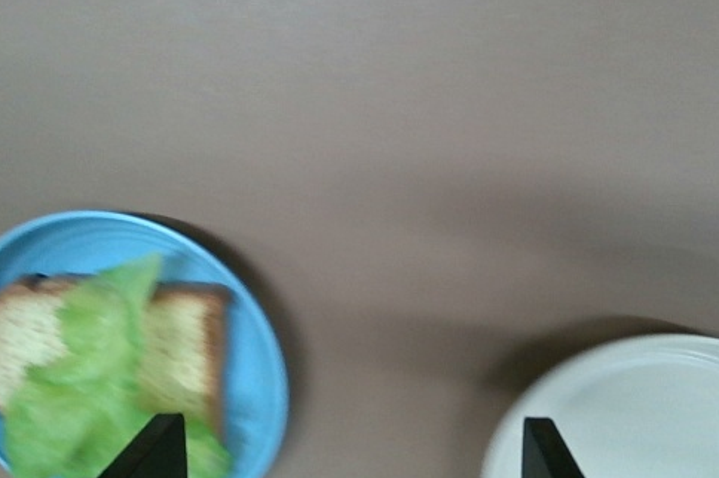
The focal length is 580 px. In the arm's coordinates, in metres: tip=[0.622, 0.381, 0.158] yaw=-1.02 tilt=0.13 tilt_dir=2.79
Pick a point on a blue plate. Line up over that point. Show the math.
Blue plate: pixel (85, 241)
Where the gripper would land: (403, 273)
Offset right in the image ≈ -0.177 m
Offset up in the image ≈ 0.019 m
Image right, in the arm's axes = (cos(yaw), sin(yaw)) = (cos(-1.02), sin(-1.02)) = (0.523, -0.852)
Image up, in the arm's axes = (-sin(yaw), cos(yaw)) = (0.852, 0.523)
Move = offset right × image right + offset up × image up = -0.177 × (0.523, -0.852) + 0.019 × (0.852, 0.523) = (-0.076, 0.161) m
Goal = tip + move = (0.622, 0.381) + (-0.076, 0.161) = (0.546, 0.542) m
Length of the move = √((-0.076)² + 0.161²) = 0.178 m
Lined up before moving (within 0.02 m)? 0.178 ≥ 0.02, so no
